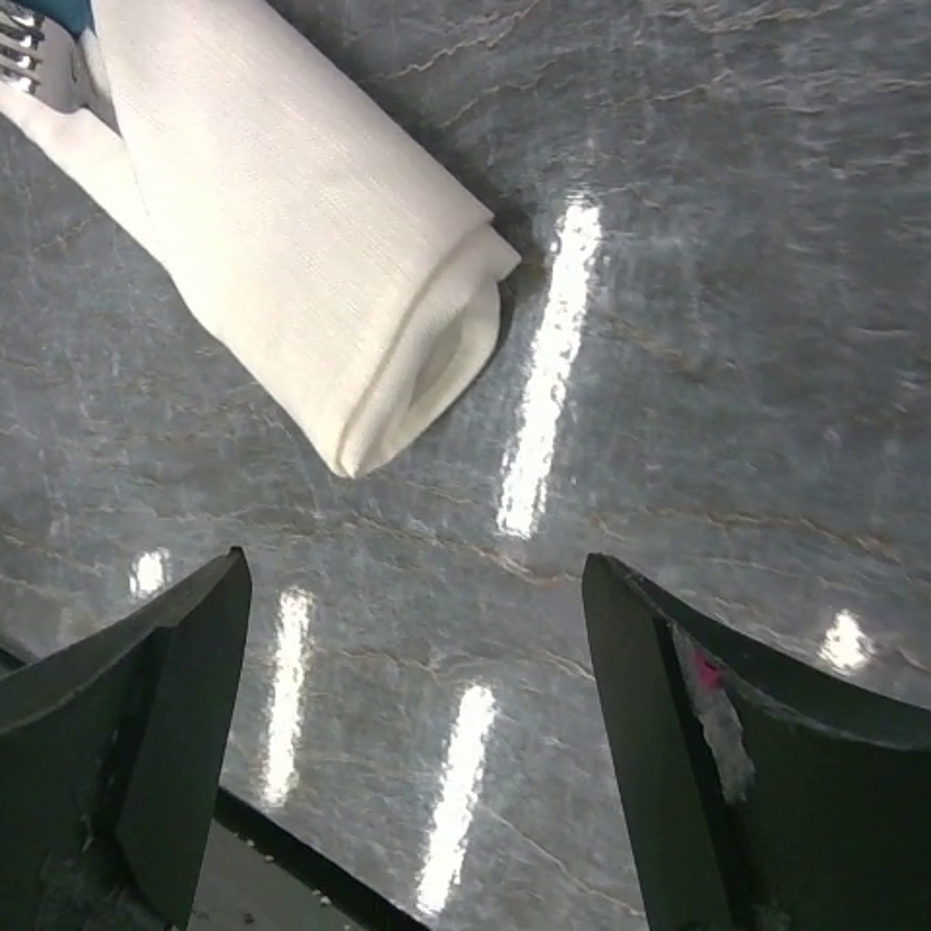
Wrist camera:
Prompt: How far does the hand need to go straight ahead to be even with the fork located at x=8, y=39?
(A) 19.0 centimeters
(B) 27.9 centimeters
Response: A

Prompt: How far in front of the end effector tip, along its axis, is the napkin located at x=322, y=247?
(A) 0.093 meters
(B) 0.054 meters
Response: A

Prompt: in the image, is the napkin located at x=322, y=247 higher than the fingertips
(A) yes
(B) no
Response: A

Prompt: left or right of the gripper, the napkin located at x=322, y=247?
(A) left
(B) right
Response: A

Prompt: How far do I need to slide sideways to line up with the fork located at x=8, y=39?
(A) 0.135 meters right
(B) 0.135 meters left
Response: B

